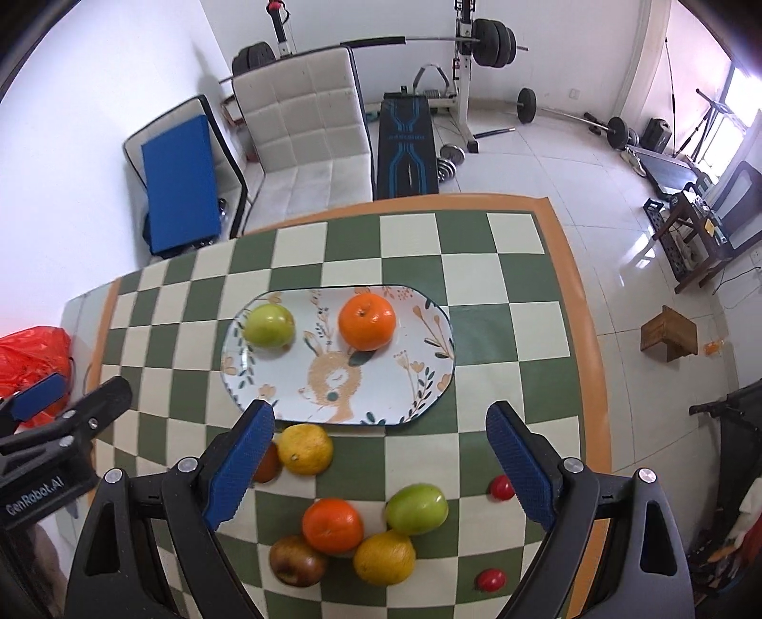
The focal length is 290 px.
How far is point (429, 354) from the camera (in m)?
0.32
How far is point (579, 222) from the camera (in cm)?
122.4
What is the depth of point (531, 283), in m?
0.35
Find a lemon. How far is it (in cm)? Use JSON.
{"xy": [305, 448], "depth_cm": 26.1}
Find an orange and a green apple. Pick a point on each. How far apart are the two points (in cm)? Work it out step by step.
Orange: at (367, 322), depth ~ 29.7 cm
Green apple: at (269, 324), depth ~ 31.1 cm
Gap in the image plane ~ 11.0 cm
Depth gap = 31.1 - 29.7 = 1.4 cm
Total distance = sqrt(gap in the image plane**2 + depth gap**2) = sqrt(11.0**2 + 1.4**2) = 11.1 cm
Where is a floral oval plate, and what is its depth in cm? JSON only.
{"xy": [381, 404], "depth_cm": 30.6}
